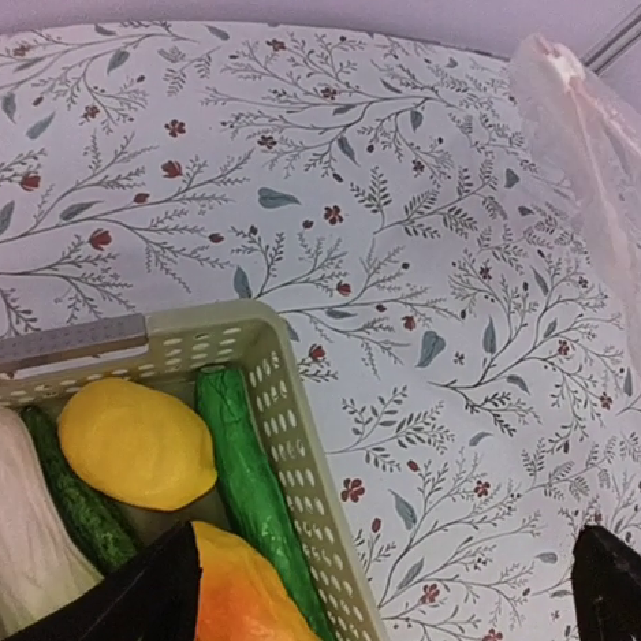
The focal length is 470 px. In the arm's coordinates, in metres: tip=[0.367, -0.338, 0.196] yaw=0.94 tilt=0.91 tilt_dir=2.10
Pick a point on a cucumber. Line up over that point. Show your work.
Cucumber: at (250, 494)
Spot straight below the gripper: (249, 513)
Gap right in the image ≈ 0.000 m
Gap up in the image ≈ 0.011 m
Image right, in the arm's axes = (cos(yaw), sin(yaw)) = (cos(0.94), sin(0.94)) = (0.590, 0.808)
Image up, in the arm's axes = (-sin(yaw), cos(yaw)) = (-0.808, 0.590)
Move = gap right × image right + gap up × image up = 0.000 × (0.590, 0.808) + 0.011 × (-0.808, 0.590) = (-0.009, 0.006) m
Target = tip + move = (0.367, -0.338) + (-0.009, 0.006) = (0.358, -0.332) m
Length of the move = √((-0.009)² + 0.006²) = 0.011 m
Lined up before the move (within 0.02 m)? 0.011 < 0.02, so yes
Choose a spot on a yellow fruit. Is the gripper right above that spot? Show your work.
Yellow fruit: at (135, 443)
Spot straight below the gripper: (249, 513)
Gap right in the image ≈ -0.062 m
Gap up in the image ≈ 0.030 m
Image right, in the arm's axes = (cos(yaw), sin(yaw)) = (cos(0.94), sin(0.94)) = (0.590, 0.808)
Image up, in the arm's axes = (-sin(yaw), cos(yaw)) = (-0.808, 0.590)
Move = gap right × image right + gap up × image up = -0.062 × (0.590, 0.808) + 0.030 × (-0.808, 0.590) = (-0.061, -0.032) m
Target = tip + move = (0.367, -0.338) + (-0.061, -0.032) = (0.306, -0.370) m
Length of the move = √((-0.061)² + (-0.032)²) = 0.069 m
Lined up (within 0.02 m)? 0.069 ≥ 0.02, so no
